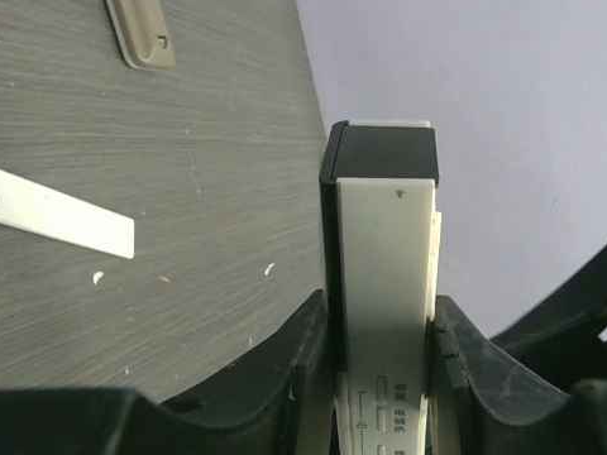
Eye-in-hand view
Q: Does point (339, 84) sit beyond the 600 mm mark from the camera? Write 1 for yes and 0 for no.
A: 1
Q: Point (548, 157) and point (316, 365): which is further from the camera?
A: From the camera's viewpoint, the farther of point (548, 157) and point (316, 365) is point (548, 157).
Q: How much distance separates the camera from point (216, 391)?
A: From where the picture was taken, point (216, 391) is about 82 mm away.
Q: In this picture, how far from the camera is point (376, 355)?
A: The picture puts point (376, 355) at a depth of 125 mm.
